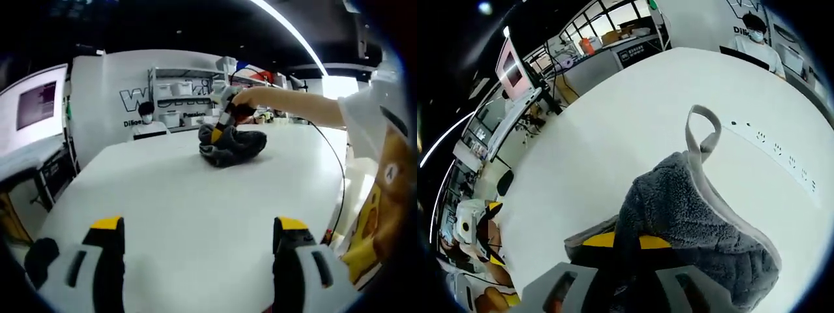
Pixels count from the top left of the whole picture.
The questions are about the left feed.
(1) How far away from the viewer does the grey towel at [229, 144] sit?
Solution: 39.3 centimeters
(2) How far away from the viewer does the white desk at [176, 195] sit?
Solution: 24.2 centimeters
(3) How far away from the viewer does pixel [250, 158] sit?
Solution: 39.4 centimeters
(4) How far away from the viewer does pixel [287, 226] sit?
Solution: 7.9 centimeters
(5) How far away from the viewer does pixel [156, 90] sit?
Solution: 220.0 centimeters
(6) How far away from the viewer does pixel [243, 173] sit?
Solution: 30.9 centimeters
